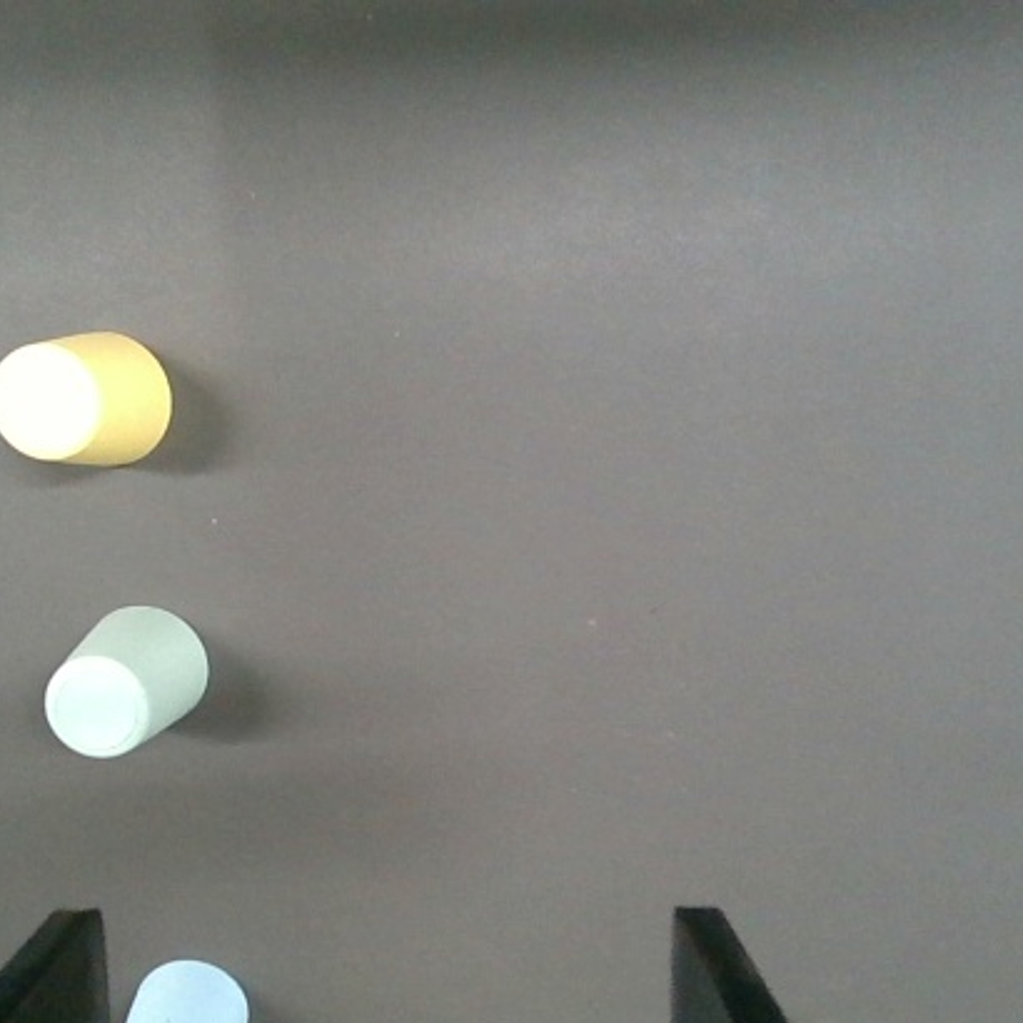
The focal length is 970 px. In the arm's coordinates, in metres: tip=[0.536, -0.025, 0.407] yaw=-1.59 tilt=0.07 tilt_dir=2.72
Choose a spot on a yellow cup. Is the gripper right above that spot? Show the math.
Yellow cup: pixel (86, 397)
Spot straight below the gripper: (427, 576)
Offset right in the picture ≈ -0.165 m
Offset up in the picture ≈ 0.103 m
Picture right, in the arm's axes = (cos(yaw), sin(yaw)) = (cos(-1.59), sin(-1.59)) = (-0.019, -1.000)
Picture up, in the arm's axes = (-sin(yaw), cos(yaw)) = (1.000, -0.019)
Move = offset right × picture right + offset up × picture up = -0.165 × (-0.019, -1.000) + 0.103 × (1.000, -0.019) = (0.106, 0.163) m
Target = tip + move = (0.536, -0.025) + (0.106, 0.163) = (0.642, 0.138) m
Length of the move = √(0.106² + 0.163²) = 0.194 m
Lined up (within 0.02 m)? 0.194 ≥ 0.02, so no
